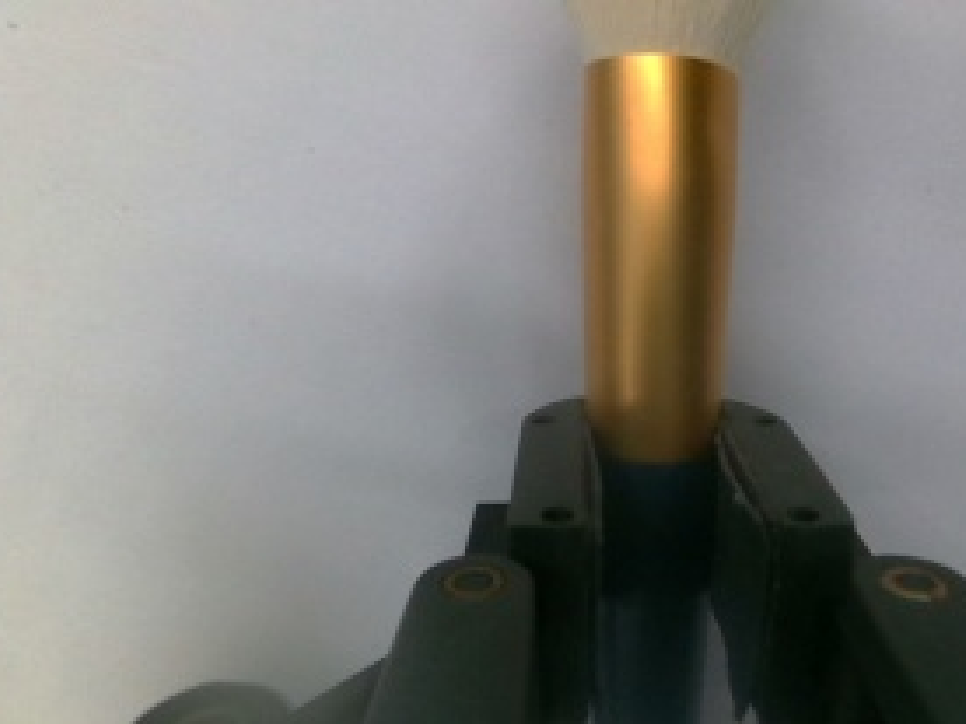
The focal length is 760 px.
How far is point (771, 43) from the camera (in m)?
0.11
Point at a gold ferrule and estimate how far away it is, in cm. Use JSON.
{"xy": [659, 96], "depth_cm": 7.1}
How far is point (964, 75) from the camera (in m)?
0.11
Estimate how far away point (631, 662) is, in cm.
8.4
